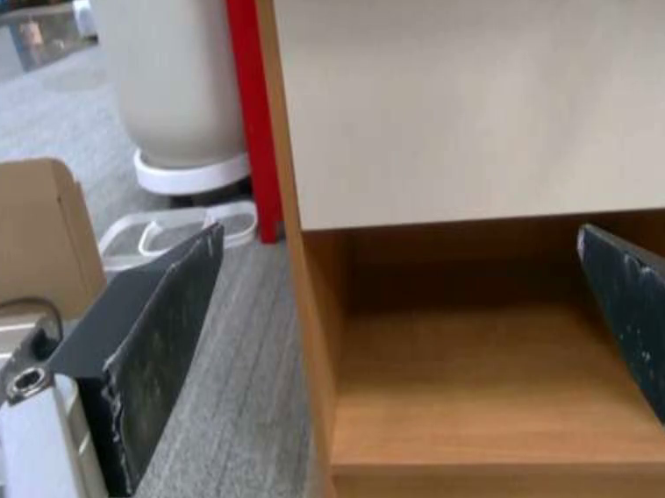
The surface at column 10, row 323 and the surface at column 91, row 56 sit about 277.8 centimetres from each other.
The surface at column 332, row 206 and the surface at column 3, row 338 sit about 65.8 centimetres from each other.
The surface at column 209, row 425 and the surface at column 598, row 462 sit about 46.6 centimetres from each other.
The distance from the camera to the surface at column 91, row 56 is 303.2 centimetres.
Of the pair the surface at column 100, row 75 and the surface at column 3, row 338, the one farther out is the surface at column 100, row 75.
